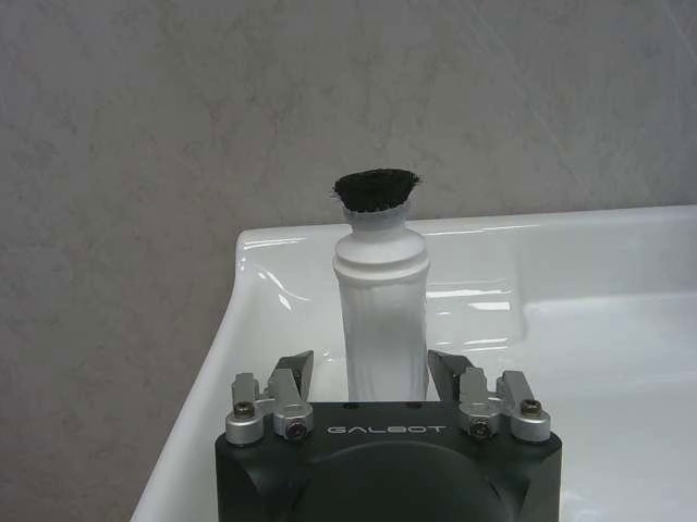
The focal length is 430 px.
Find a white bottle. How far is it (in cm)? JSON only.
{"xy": [381, 260], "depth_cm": 16.0}
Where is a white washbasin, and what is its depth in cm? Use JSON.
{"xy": [579, 299], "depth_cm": 34.8}
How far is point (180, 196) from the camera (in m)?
0.34
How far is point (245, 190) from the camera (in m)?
0.34
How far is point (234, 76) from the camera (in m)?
0.30
